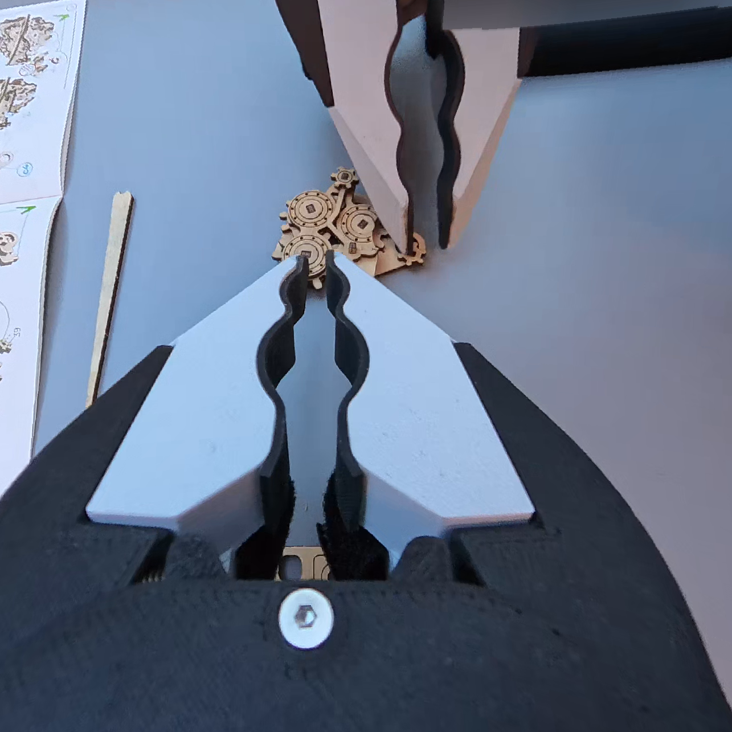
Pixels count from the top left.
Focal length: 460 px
In this photo, of the spot at (522, 104) and the spot at (24, 221), the one closer to the camera is the spot at (24, 221).
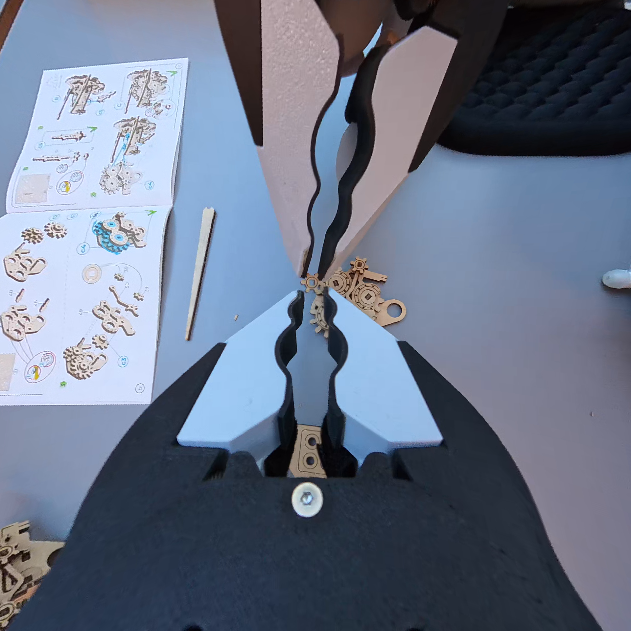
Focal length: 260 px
In this photo, of the booklet at (92, 232) and the counter at (478, 341), the one closer to the camera is the counter.
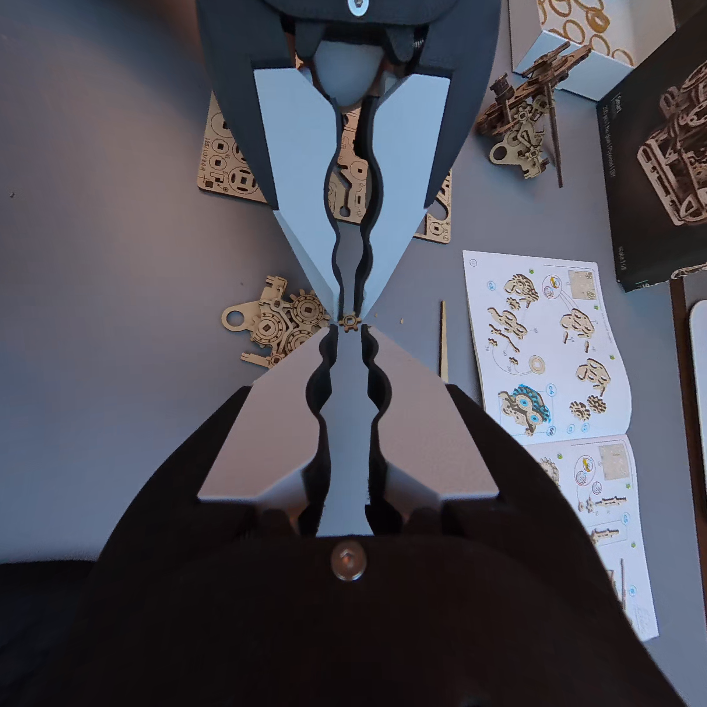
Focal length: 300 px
In this photo, of the spot at (33, 202) and the spot at (456, 208), the one closer to the camera is the spot at (33, 202).
